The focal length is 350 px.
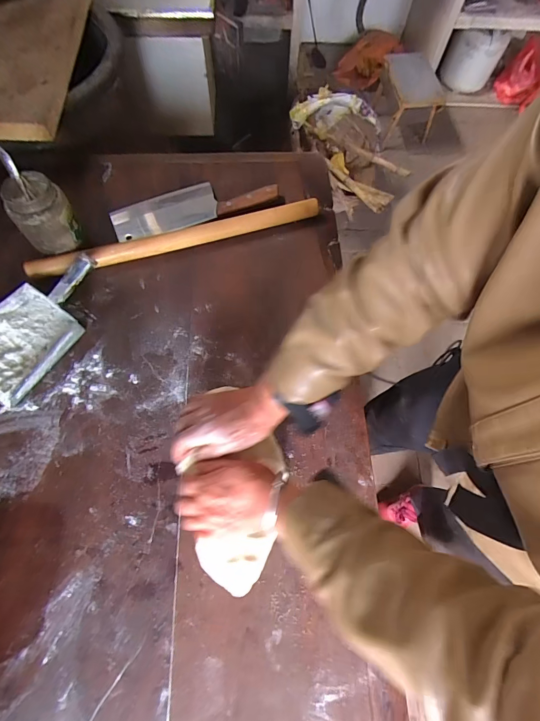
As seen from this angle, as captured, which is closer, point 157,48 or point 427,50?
point 157,48

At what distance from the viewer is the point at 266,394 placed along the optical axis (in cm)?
38.1

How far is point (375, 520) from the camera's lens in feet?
0.987

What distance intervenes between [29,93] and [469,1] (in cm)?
184.4

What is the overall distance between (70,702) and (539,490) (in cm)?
50.0

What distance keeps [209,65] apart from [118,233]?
855 mm

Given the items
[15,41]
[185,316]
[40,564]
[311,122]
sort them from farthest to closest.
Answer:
[311,122]
[15,41]
[185,316]
[40,564]

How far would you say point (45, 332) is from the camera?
0.537 m

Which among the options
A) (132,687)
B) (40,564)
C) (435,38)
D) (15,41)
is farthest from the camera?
(435,38)

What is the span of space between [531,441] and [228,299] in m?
0.471

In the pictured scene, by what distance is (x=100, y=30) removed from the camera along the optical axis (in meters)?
0.836

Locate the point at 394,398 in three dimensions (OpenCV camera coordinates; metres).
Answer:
(0.256, 0.079, 0.725)

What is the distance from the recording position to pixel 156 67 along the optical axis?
1.065 m

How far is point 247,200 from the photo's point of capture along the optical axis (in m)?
0.639

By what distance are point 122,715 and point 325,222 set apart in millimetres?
746

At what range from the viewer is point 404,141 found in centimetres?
171.2

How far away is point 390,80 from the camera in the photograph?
1702 millimetres

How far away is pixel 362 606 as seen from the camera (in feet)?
0.821

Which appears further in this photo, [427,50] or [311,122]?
[427,50]

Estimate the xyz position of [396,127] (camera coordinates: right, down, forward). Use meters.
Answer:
(0.591, -1.085, 1.634)

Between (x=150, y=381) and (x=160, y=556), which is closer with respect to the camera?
(x=160, y=556)

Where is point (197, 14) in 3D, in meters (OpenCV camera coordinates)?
(-0.187, -0.897, 0.910)

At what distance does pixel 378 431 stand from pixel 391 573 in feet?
1.995
